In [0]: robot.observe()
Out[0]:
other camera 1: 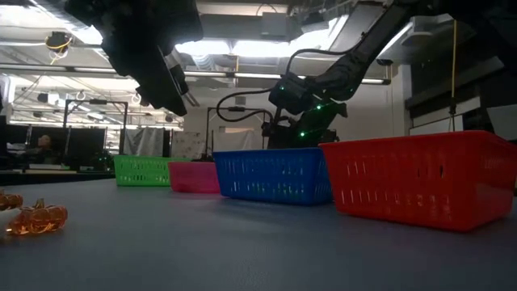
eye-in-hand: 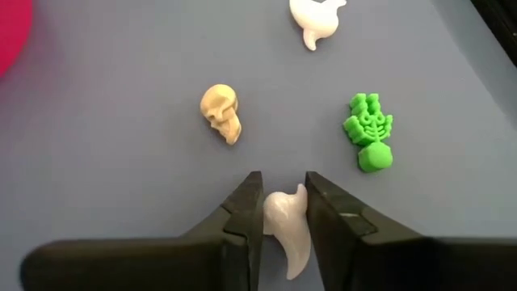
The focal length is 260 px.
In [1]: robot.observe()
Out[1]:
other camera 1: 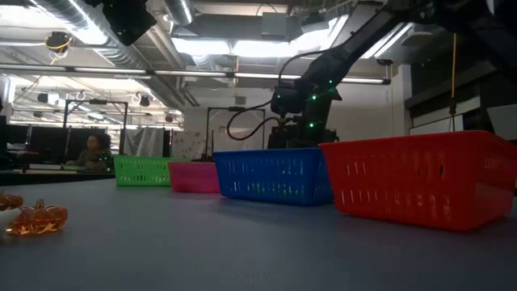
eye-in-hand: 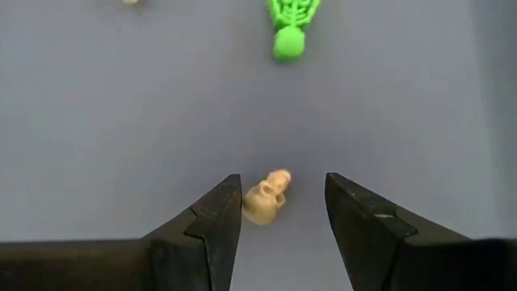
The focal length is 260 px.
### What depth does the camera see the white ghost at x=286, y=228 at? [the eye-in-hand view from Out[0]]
about 9.8 cm

